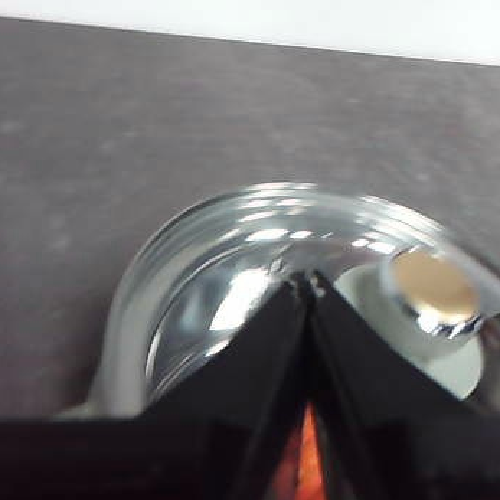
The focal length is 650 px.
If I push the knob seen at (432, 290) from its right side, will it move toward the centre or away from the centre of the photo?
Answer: Toward the centre
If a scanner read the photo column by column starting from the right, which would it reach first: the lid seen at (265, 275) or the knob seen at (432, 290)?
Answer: The knob
